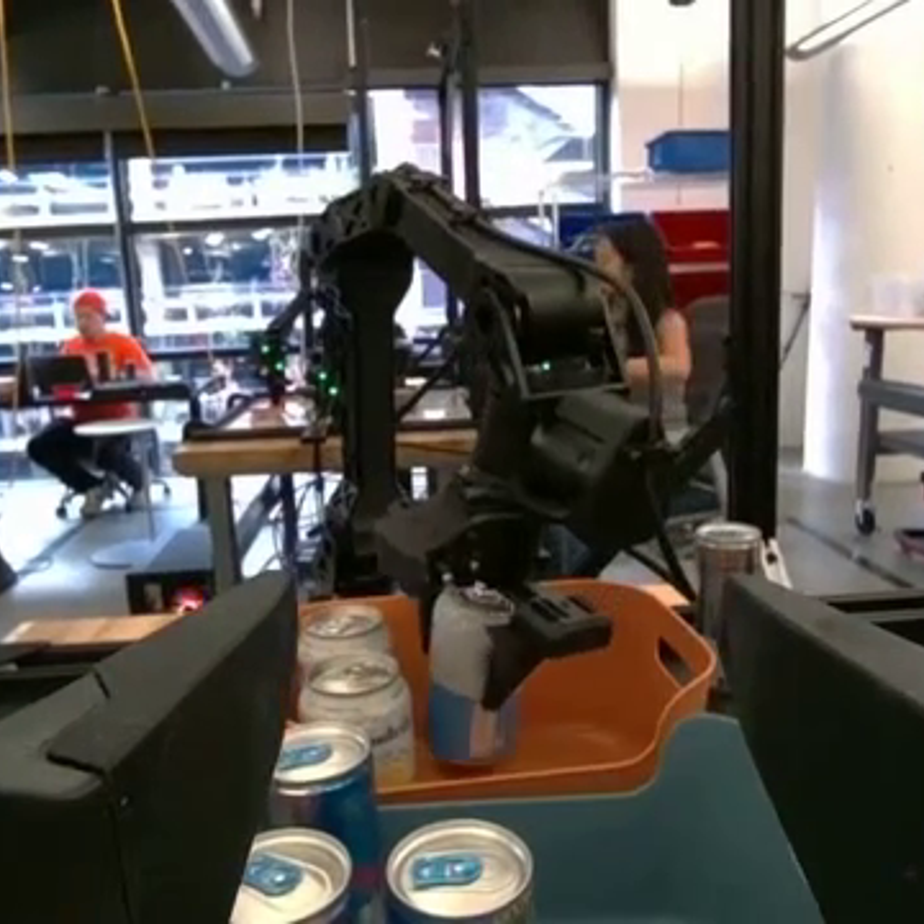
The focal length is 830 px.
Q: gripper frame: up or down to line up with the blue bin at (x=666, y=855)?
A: down
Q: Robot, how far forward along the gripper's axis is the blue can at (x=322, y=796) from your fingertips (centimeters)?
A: 19.5
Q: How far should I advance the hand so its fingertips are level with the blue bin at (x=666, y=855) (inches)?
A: 9.8
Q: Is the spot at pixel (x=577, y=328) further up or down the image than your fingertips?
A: up
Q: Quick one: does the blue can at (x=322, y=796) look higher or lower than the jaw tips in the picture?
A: lower
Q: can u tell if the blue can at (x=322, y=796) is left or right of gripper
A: left
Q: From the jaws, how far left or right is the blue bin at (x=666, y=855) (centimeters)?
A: right by 11.1
